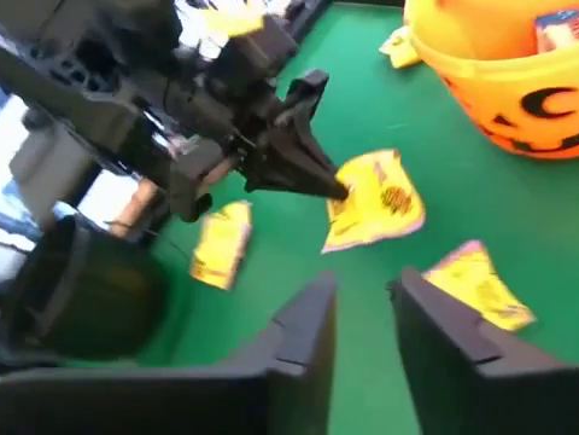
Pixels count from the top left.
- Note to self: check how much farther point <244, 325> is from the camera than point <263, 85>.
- 12.7 cm
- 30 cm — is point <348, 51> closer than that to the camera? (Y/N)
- N
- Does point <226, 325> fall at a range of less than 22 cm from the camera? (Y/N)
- N
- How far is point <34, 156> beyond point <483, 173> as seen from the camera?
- 74.7 cm
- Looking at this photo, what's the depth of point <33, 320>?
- 53.5 cm
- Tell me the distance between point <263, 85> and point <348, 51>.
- 27.2 cm
